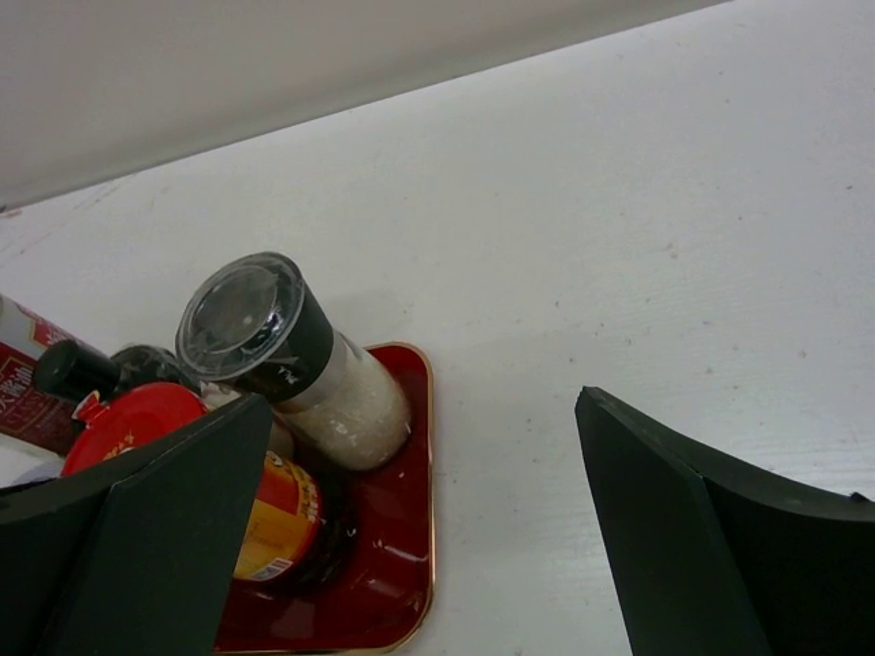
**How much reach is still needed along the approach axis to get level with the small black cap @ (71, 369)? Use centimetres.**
5.1 centimetres

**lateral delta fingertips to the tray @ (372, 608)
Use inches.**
1.2 inches to the left

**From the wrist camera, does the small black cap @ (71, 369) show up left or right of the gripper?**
left

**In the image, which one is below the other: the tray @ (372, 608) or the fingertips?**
the tray @ (372, 608)

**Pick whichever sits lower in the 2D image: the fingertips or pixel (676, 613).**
pixel (676, 613)

